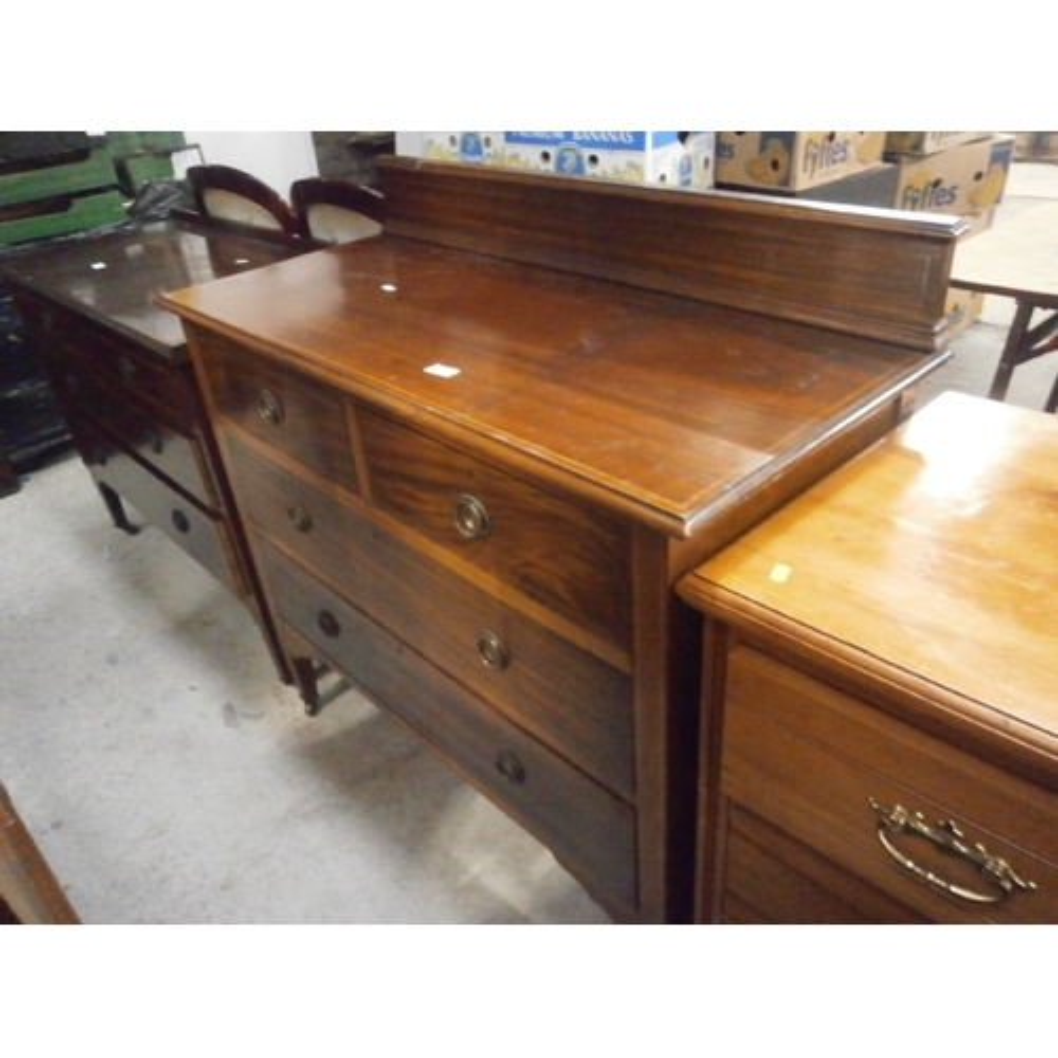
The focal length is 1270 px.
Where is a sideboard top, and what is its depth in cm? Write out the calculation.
Location: (563, 369)
Edge pixels: (163, 299), (925, 369)
Size in pixels = √((925 − 163)² + (369 − 299)²) = 765 px
Actual size ≈ 104.7 cm
Depth = focal length × actual size / size in pixels = 1270 × 104.7 / 765 = 173.8 cm
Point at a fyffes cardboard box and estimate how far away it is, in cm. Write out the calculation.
Location: (794, 157)
Edge pixels: (716, 166), (881, 151)
Size in pixels = √((881 − 716)² + (166 − 151)²) = 166 px
Actual size ≈ 40.1 cm
Depth = focal length × actual size / size in pixels = 1270 × 40.1 / 166 = 306.8 cm
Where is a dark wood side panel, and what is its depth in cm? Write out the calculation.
Location: (692, 242)
Edge pixels: (384, 191), (946, 284)
Size in pixels = √((946 − 384)² + (284 − 191)²) = 570 px
Actual size ≈ 82.9 cm
Depth = focal length × actual size / size in pixels = 1270 × 82.9 / 570 = 184.7 cm
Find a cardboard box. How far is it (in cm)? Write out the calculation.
Location: (616, 155)
Edge pixels: (504, 149), (712, 161)
Size in pixels = √((712 − 504)² + (161 − 149)²) = 208 px
Actual size ≈ 42.5 cm
Depth = focal length × actual size / size in pixels = 1270 × 42.5 / 208 = 259.5 cm
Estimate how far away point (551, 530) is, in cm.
163.3
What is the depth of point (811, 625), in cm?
139.1
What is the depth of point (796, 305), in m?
1.78
